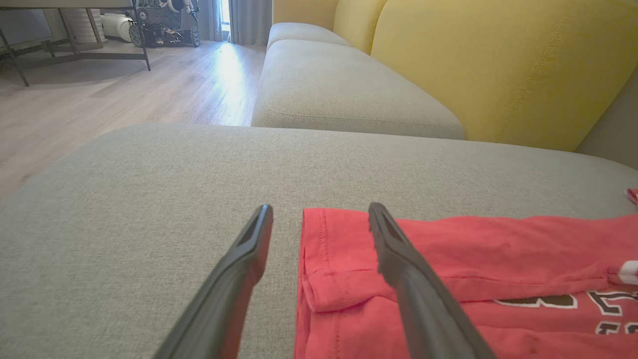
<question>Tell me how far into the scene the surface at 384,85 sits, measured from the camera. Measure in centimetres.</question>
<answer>74.3 cm</answer>
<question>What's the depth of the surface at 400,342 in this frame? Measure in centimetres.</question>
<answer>12.2 cm</answer>
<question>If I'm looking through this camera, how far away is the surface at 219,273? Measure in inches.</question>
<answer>2.7 in</answer>
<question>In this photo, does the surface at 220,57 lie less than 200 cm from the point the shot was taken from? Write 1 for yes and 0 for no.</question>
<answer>0</answer>
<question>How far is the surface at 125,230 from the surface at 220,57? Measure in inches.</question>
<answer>108.7 in</answer>
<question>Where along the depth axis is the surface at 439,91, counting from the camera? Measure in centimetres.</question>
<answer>80.7 cm</answer>
